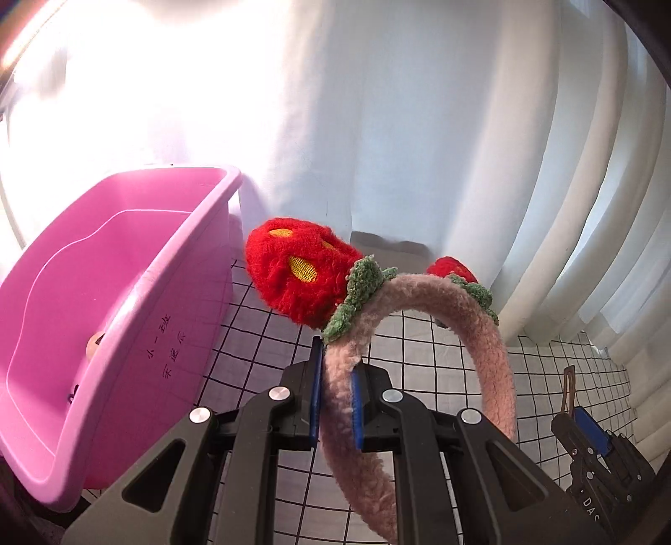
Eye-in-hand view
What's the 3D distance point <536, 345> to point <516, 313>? ~14.3 cm.
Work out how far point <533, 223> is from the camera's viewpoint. ~27.9 cm.
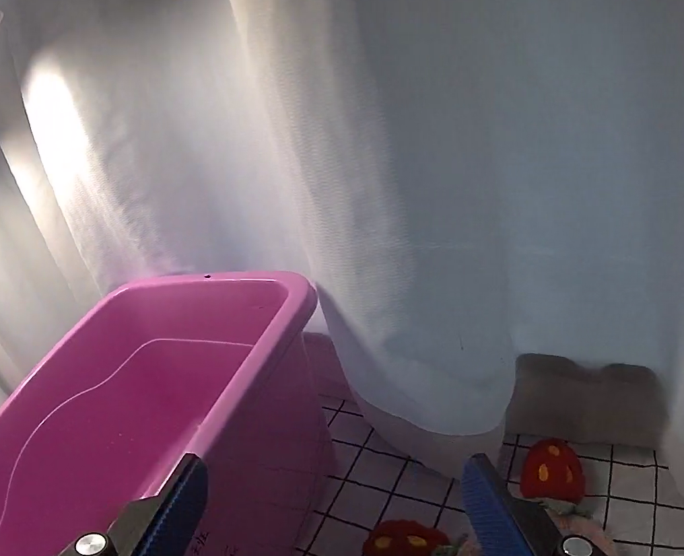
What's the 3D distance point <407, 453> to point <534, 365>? ~13.7 cm.
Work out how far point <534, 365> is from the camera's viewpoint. ~30.6 cm.
